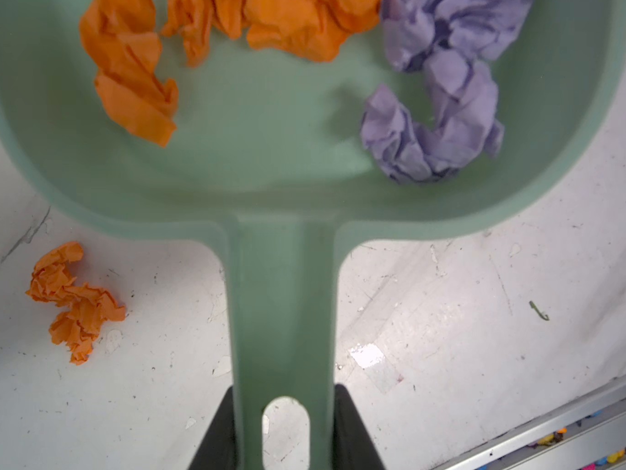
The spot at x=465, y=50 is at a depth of 3.7 in.
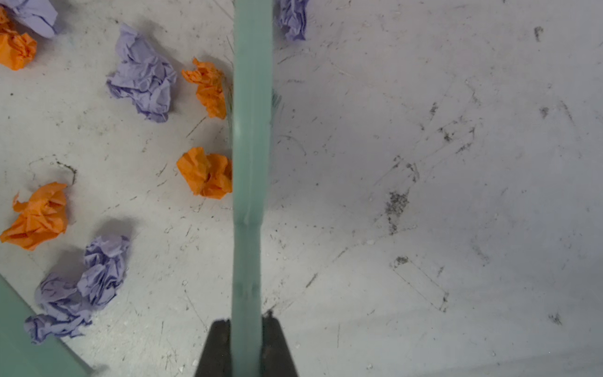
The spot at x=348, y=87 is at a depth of 8.4 in.
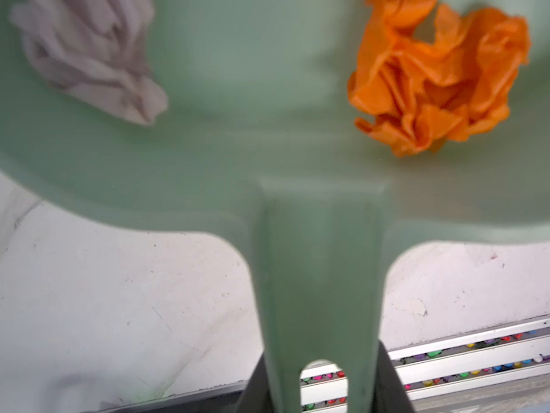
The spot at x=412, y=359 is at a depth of 10.8 in.
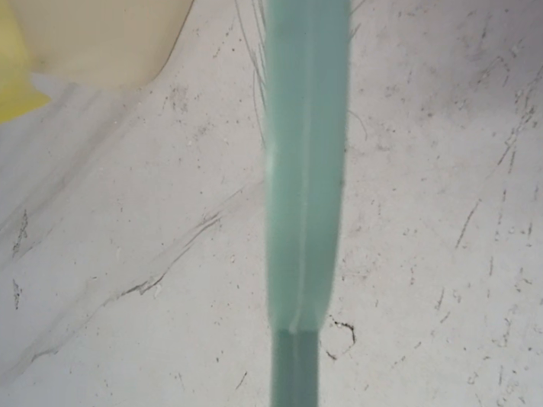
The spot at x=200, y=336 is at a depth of 12.9 in.
